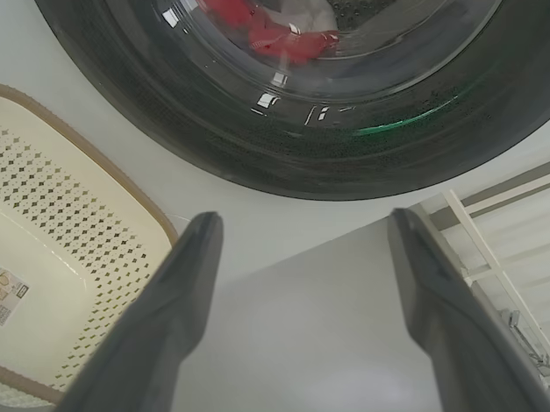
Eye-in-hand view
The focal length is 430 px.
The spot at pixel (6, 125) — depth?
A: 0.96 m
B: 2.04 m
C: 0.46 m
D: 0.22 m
C
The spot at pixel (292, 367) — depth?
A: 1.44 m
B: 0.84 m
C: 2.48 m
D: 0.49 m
B
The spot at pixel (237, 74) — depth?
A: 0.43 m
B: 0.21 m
A
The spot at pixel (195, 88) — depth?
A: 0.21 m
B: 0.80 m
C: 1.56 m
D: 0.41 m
D
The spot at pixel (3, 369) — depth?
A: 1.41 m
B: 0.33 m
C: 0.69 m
B
